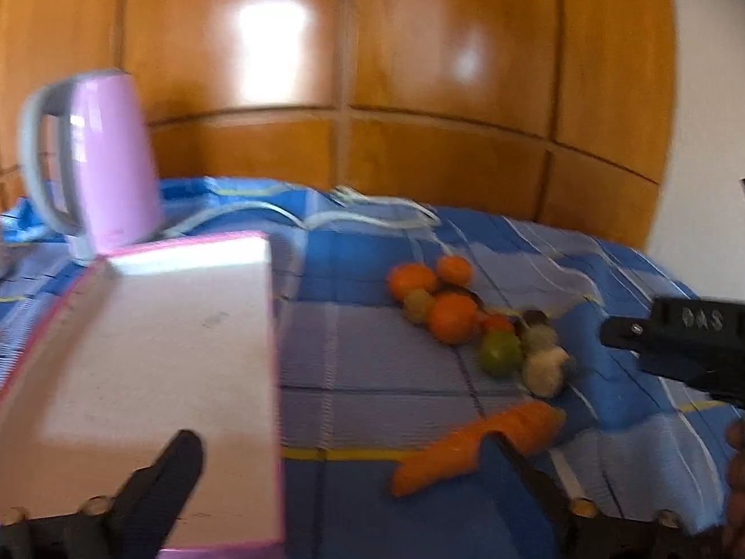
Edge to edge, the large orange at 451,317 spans 1.5 inches.
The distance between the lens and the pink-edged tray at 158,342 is 9.4 inches.
